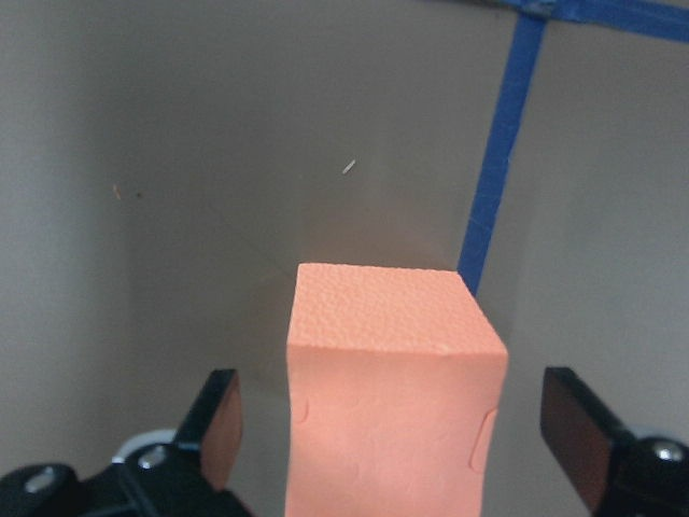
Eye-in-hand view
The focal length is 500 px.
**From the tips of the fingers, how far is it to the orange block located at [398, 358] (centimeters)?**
3.0cm, roughly.

